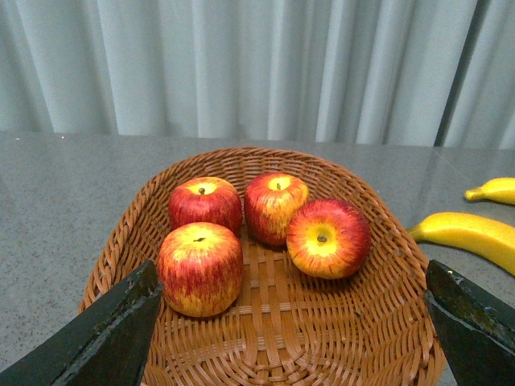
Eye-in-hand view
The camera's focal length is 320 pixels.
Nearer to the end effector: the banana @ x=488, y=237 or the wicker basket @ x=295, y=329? wicker basket
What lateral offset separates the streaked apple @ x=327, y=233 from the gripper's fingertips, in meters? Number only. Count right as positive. +0.049
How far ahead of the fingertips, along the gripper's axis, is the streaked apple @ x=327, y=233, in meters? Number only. 0.134
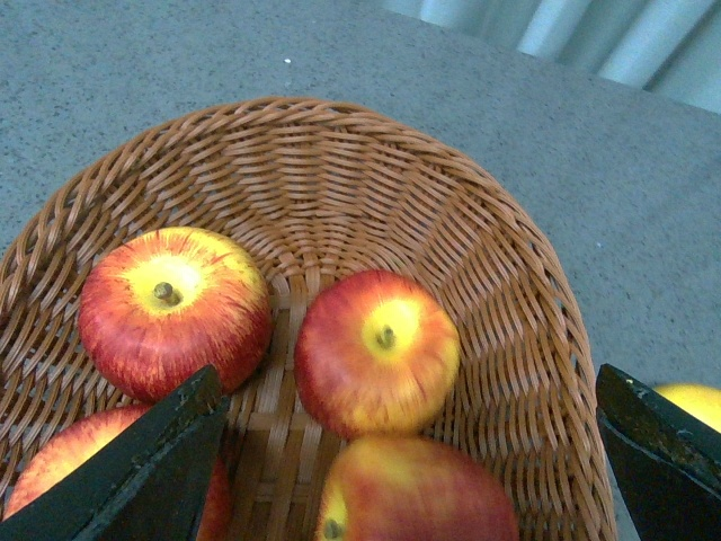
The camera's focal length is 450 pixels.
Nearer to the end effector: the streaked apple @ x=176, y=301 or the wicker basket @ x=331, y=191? streaked apple
